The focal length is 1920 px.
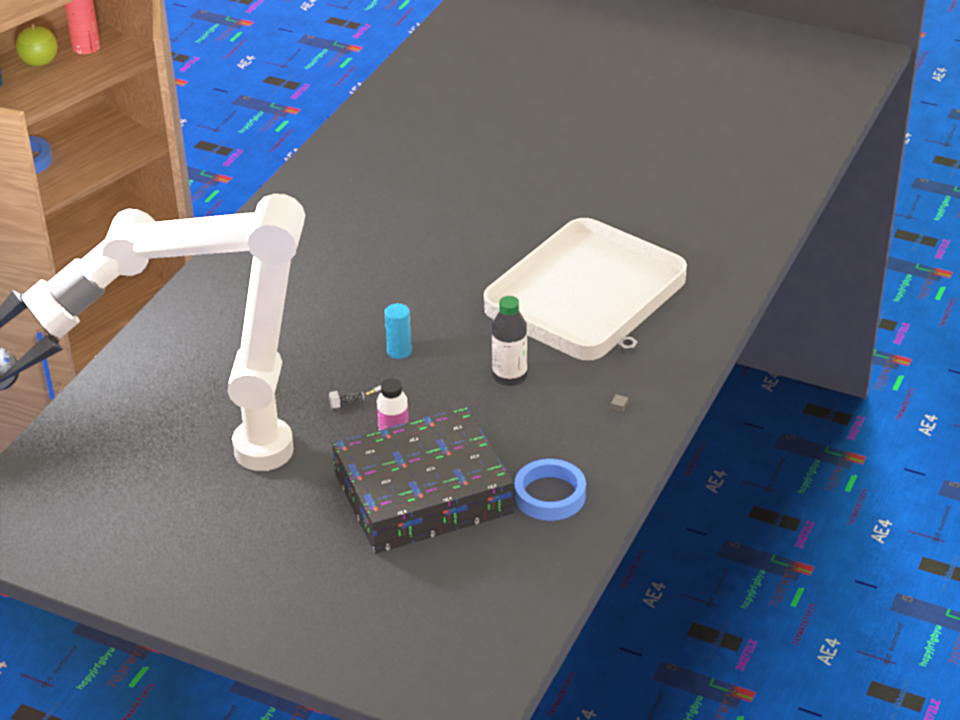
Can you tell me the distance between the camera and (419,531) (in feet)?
8.504

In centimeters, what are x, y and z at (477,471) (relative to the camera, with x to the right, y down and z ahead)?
(-0.3, 15.3, 262.1)

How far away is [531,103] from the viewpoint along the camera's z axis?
11.332 feet

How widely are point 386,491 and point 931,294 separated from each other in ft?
7.165

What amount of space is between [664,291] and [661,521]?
0.973 metres

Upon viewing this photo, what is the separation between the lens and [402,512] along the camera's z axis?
256.2 cm

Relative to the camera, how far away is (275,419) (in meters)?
2.696

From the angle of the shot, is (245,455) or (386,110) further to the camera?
(386,110)

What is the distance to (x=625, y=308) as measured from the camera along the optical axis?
2.985 m

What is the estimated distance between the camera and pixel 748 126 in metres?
3.383

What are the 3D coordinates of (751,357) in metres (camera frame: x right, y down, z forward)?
(0.596, -0.005, 4.205)

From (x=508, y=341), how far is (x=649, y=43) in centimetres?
103.0

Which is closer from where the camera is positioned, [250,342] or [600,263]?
[250,342]

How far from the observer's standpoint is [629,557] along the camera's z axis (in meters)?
3.779

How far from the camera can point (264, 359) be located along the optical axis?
260.6 cm

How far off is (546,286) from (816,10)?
967 mm

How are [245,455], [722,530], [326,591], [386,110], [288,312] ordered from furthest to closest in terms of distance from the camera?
[722,530]
[386,110]
[288,312]
[245,455]
[326,591]

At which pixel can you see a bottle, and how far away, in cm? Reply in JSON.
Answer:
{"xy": [391, 404], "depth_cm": 271.4}
